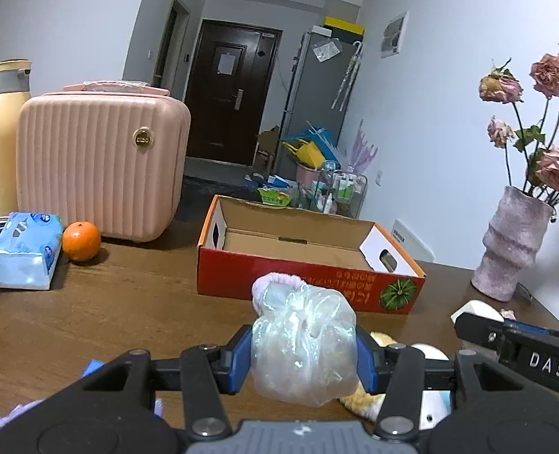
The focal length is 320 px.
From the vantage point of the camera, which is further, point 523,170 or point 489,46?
point 489,46

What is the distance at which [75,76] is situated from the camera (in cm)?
212.8

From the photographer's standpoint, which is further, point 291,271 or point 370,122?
point 370,122

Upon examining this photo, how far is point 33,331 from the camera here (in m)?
0.27

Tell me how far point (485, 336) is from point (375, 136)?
2123 millimetres

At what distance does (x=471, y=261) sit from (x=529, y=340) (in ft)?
3.35

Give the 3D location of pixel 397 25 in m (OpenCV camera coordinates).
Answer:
(0.789, -1.445, 1.829)

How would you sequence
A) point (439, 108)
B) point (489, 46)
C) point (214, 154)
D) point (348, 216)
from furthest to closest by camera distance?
point (214, 154)
point (348, 216)
point (439, 108)
point (489, 46)

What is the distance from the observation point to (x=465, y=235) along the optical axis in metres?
1.03

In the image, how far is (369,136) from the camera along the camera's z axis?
7.228 feet

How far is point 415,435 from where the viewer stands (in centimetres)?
5.1

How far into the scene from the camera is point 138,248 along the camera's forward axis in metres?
0.49

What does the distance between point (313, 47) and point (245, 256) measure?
9.362 ft

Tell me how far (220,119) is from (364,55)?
8.279 feet

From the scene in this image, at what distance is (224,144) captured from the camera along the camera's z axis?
467.8 cm

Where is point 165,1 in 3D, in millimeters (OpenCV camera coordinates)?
(-1165, -2240, 2459)

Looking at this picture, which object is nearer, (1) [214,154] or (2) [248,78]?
(2) [248,78]

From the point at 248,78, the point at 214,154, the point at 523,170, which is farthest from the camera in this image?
the point at 214,154

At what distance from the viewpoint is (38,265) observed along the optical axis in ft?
1.06

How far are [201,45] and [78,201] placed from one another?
4.53 metres

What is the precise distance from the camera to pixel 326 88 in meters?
2.82

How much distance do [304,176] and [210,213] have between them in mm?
2302

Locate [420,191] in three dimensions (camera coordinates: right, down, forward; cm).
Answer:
(66.0, -17.7, 141.6)
